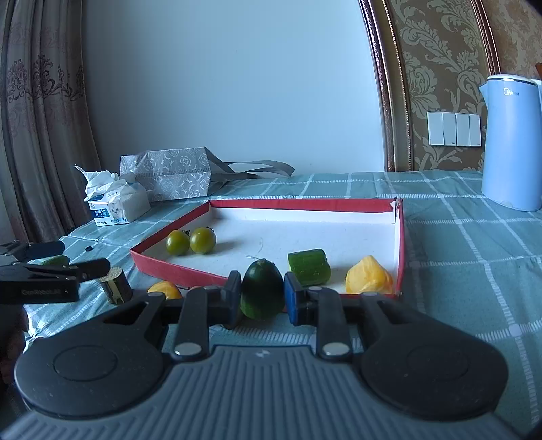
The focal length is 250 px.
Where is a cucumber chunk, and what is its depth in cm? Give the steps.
Location: (309, 266)
Endpoints: (290, 271), (329, 265)
Apparent span = sqrt((329 - 290)^2 + (271 - 265)^2) = 39 px
Actual span ≈ 3.6 cm
Distance from the camera = focal length * actual span / apparent span = 250 * 3.6 / 39 = 23.1 cm
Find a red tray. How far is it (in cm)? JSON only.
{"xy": [400, 237], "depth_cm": 22.8}
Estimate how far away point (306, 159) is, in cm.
76.3
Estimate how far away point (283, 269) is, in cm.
26.9
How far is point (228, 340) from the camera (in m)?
0.19
